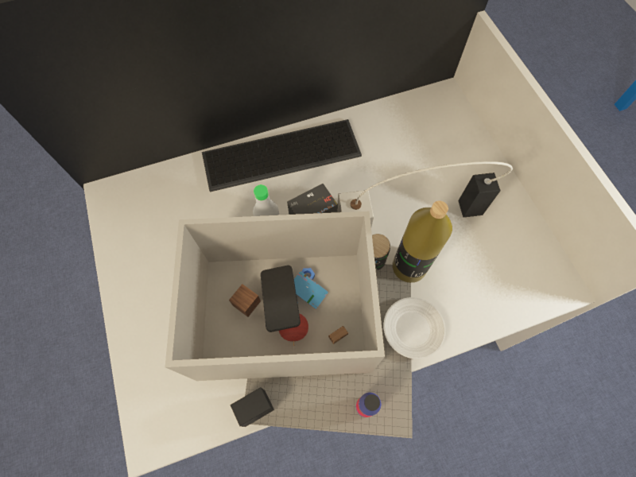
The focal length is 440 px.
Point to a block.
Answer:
[338,335]

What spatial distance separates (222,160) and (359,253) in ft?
1.572

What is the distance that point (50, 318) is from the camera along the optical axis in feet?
5.591

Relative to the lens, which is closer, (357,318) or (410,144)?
(357,318)

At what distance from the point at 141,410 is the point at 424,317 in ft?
2.220

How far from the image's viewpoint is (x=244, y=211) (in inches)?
46.12

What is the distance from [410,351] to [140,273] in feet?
2.264

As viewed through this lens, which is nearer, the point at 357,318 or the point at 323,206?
the point at 323,206

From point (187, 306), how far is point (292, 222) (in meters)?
0.281

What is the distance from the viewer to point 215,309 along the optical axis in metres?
1.057

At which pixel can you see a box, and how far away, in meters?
(252, 407), 0.895 meters

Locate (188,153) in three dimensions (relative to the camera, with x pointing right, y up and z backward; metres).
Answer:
(-0.369, 0.244, -1.246)

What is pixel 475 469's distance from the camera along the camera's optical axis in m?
1.478

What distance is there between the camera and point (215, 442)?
3.086 ft

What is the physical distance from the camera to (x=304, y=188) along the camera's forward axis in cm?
119.8

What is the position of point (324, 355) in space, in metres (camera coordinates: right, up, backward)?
(0.012, -0.214, -0.798)

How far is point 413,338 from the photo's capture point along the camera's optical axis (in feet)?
3.361

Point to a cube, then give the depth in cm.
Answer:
[245, 300], 101.5 cm

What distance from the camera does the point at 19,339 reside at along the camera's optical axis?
5.485 ft

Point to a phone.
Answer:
(280,299)

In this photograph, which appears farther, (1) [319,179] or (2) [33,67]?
(1) [319,179]
